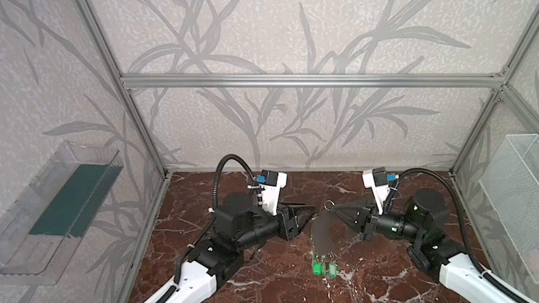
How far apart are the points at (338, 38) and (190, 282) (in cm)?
77.8
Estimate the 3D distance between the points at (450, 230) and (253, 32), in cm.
90.1
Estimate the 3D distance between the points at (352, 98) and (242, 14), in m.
0.428
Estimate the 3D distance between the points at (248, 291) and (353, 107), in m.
0.704
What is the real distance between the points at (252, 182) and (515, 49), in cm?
88.8
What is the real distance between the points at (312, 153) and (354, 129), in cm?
19.1
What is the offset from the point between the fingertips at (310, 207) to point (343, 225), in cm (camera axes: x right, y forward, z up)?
7.1, -3.0, -3.7
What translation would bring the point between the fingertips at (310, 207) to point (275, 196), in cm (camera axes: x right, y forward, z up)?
-7.6, -7.3, 2.6
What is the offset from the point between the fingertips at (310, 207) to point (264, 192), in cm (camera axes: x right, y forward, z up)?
-10.0, -7.2, 3.6
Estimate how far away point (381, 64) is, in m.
0.960
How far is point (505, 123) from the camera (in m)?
1.007
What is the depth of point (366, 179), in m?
0.628
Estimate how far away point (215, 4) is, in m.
0.829
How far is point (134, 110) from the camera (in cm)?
102.9
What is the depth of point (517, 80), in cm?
94.6
